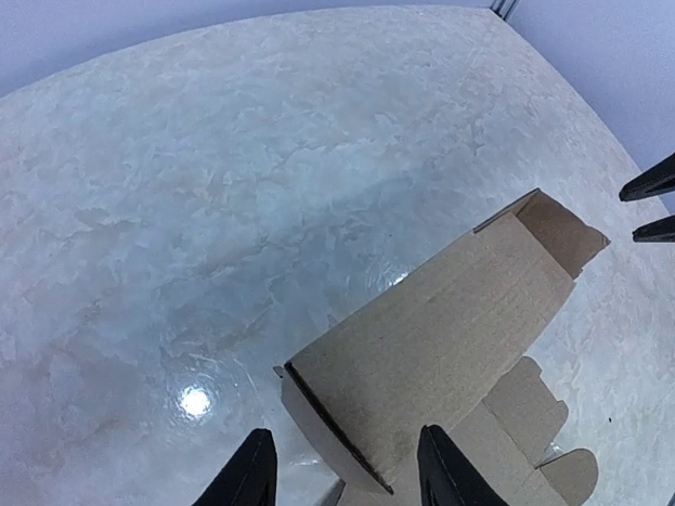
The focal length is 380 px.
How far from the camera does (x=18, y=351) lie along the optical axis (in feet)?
0.610

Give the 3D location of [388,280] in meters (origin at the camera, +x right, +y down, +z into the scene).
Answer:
(0.036, 0.019, 0.270)

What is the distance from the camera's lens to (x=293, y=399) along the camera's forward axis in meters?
0.146

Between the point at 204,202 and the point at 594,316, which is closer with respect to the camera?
the point at 204,202

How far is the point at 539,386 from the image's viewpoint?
0.257 m

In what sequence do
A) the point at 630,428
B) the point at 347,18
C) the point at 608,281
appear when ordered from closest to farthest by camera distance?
the point at 630,428 → the point at 608,281 → the point at 347,18

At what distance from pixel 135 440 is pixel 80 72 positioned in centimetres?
34.2

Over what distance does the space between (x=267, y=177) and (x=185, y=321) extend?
124 mm

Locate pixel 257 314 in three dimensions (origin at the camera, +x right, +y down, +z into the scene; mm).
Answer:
(-51, 39, 239)

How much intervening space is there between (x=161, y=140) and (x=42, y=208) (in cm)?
11.2

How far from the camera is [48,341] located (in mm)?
195

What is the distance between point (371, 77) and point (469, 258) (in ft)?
0.898

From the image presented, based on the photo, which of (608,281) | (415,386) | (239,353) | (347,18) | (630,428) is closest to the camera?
(415,386)

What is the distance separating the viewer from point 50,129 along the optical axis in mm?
260

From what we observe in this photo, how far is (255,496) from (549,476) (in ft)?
0.869

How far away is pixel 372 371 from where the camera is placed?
13.6 centimetres

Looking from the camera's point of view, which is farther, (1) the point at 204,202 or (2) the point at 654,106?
(2) the point at 654,106

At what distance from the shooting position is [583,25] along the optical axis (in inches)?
18.98

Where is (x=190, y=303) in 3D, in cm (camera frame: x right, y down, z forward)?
(-9.4, 3.2, 23.1)

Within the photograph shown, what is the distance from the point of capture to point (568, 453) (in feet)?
0.779

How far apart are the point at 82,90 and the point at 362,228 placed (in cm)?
29.4

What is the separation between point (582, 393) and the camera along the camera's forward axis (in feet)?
0.868

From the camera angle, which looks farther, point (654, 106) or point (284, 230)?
point (654, 106)
